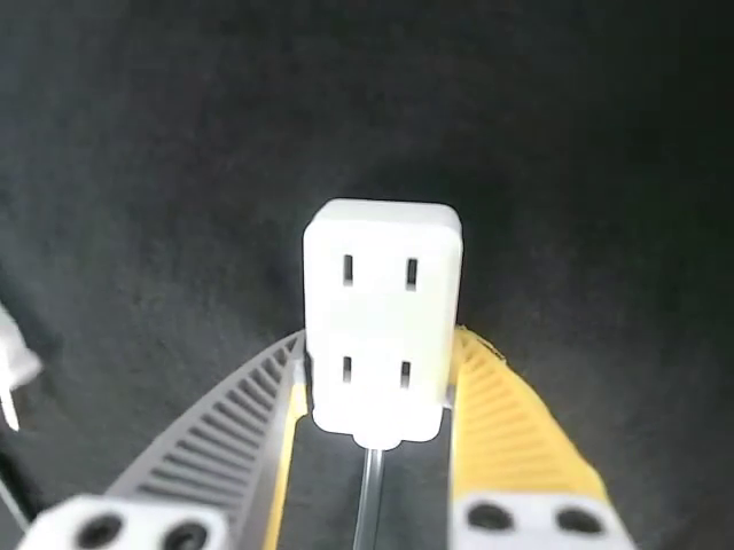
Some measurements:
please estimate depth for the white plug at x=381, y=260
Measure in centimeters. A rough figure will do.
The white plug at x=381, y=260 sits about 10 cm away.
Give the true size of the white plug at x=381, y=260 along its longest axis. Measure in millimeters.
Best guess, 56 mm.
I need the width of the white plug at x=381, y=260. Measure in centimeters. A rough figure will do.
roughly 3 cm
